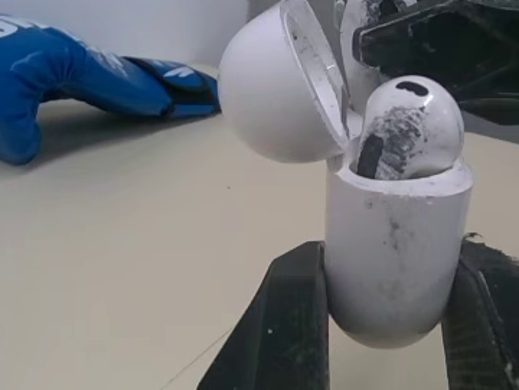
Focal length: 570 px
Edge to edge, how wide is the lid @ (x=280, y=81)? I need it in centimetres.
1.8 centimetres

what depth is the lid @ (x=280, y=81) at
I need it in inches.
2.9 inches

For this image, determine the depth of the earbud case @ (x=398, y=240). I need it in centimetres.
7.3 centimetres

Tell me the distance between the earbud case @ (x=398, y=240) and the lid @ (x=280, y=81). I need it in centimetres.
2.6 centimetres

